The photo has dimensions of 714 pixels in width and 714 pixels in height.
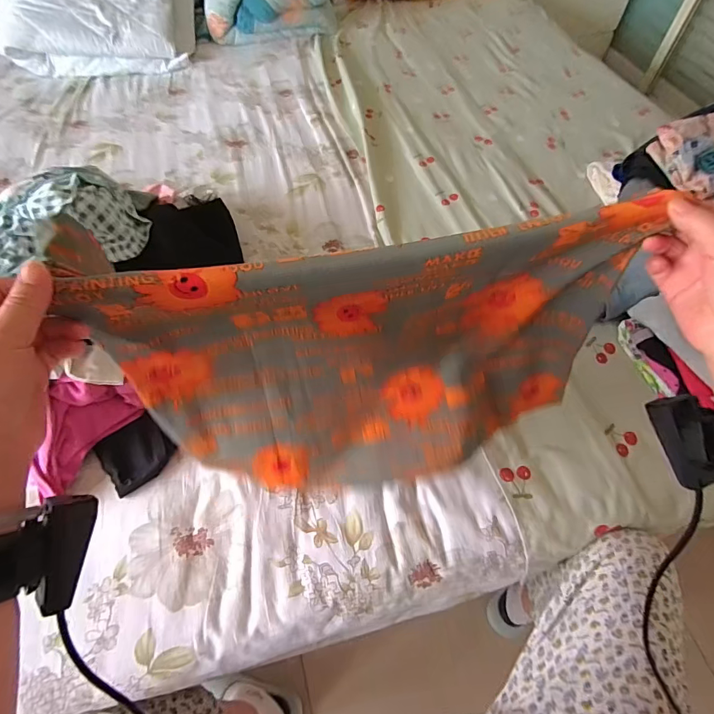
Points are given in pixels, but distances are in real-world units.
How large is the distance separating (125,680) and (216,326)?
418 mm

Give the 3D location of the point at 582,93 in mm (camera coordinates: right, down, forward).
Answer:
(593, -694, 1105)

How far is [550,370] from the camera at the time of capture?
0.530 meters

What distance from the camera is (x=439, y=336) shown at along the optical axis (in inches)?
18.57

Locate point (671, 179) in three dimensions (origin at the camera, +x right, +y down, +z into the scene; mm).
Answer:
(538, -304, 718)

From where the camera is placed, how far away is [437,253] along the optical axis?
326 millimetres

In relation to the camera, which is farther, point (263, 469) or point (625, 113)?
point (625, 113)

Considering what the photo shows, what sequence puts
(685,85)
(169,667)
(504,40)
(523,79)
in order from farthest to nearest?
(685,85)
(504,40)
(523,79)
(169,667)

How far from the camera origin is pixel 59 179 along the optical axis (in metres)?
0.612

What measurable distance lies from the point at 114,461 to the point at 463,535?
0.487m

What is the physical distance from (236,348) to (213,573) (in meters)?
0.294

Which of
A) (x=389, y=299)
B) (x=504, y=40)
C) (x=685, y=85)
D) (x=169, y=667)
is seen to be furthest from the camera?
(x=685, y=85)

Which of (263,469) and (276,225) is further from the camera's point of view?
(276,225)

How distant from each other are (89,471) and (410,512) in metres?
0.452

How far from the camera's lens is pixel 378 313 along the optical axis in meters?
0.416

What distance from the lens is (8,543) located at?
0.246 m

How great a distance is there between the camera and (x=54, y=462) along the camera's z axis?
21.93 inches

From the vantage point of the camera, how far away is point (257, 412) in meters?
0.484

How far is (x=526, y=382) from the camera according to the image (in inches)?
21.45

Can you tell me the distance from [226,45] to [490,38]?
81.2 centimetres

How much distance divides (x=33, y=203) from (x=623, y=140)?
1210 mm

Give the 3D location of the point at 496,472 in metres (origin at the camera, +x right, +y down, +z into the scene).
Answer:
(0.194, 0.160, 0.583)

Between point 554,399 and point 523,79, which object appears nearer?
point 554,399
